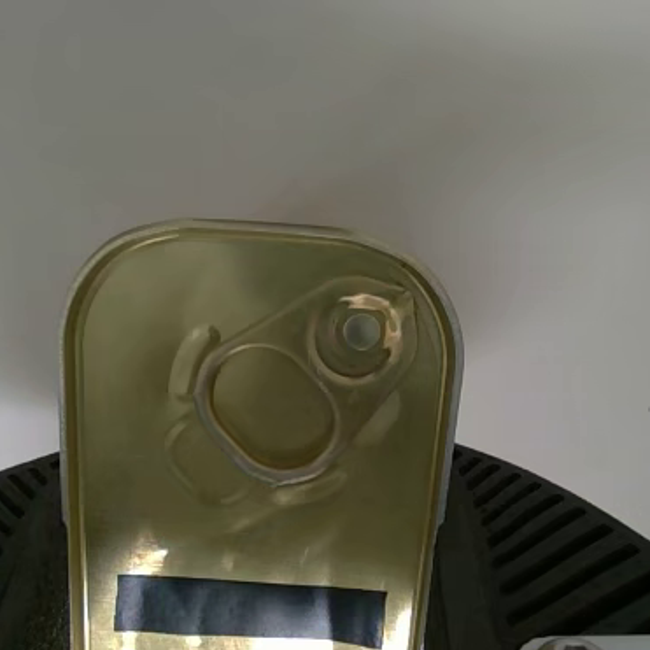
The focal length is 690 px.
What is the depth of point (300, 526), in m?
0.096
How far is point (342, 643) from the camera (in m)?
0.098
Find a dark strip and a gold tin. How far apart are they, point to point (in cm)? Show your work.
Dark strip: pixel (155, 603), depth ≈ 9.8 cm
Gold tin: pixel (263, 372), depth ≈ 9.2 cm
Gap across the image ≈ 3.6 cm
Depth gap = 9.8 - 9.2 = 0.6 cm
Total distance = sqrt(gap across the image^2 + depth gap^2) = sqrt(3.6^2 + 0.6^2) = 3.6 cm
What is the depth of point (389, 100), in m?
0.155
